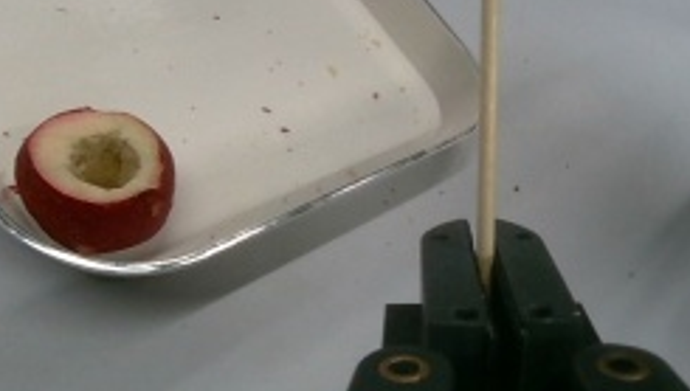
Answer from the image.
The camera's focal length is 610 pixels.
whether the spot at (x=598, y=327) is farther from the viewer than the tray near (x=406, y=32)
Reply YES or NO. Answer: NO
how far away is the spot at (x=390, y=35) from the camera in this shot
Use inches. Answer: 8.9 inches
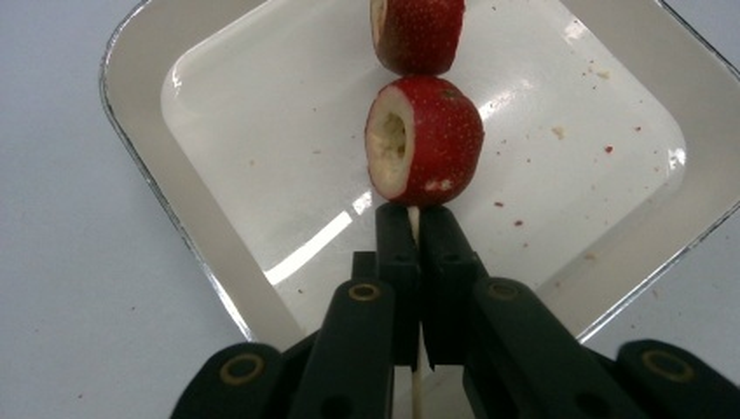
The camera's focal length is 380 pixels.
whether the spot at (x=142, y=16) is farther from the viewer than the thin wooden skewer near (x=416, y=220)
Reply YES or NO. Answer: YES
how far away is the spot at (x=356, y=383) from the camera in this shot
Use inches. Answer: 2.0 inches
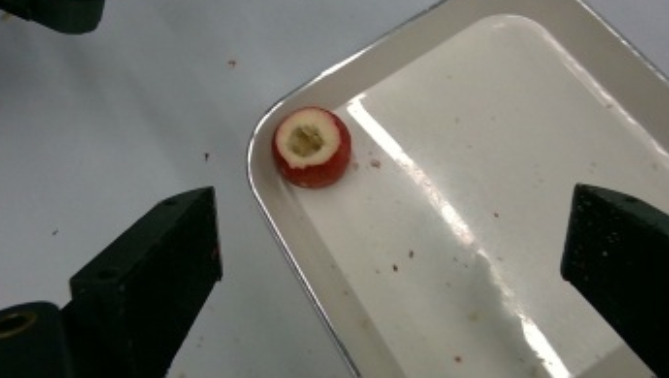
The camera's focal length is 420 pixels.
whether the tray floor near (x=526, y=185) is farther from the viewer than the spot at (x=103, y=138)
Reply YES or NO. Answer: NO
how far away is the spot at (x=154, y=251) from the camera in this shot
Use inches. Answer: 2.7 inches
